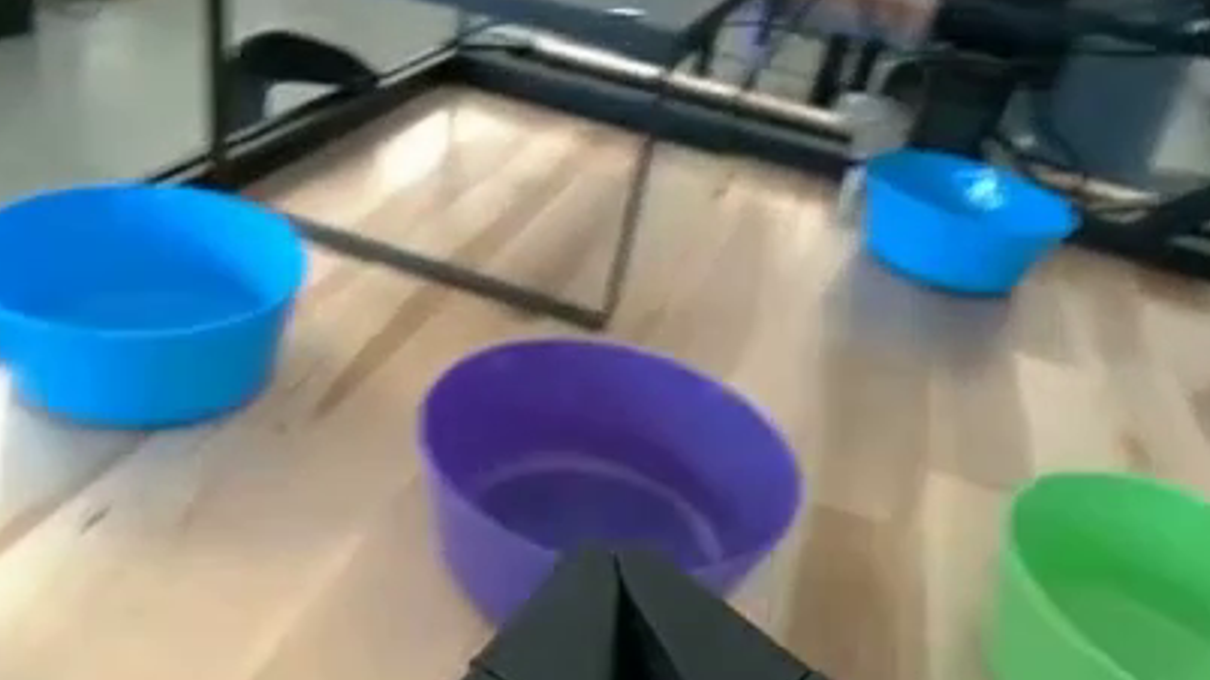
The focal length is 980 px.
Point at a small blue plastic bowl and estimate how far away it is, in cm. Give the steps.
Location: (934, 242)
Opposite edges: (868, 204), (1053, 245)
Apparent size = sqrt((1053 - 868)^2 + (245 - 204)^2) = 189 px
Actual size ≈ 10.1 cm
Depth = focal length * actual size / apparent size = 980 * 10.1 / 189 = 52.4 cm
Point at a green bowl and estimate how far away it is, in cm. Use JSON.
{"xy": [1208, 669], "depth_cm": 31.2}
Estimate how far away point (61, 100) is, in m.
2.500
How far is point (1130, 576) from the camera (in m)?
0.327
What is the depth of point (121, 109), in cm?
251.5
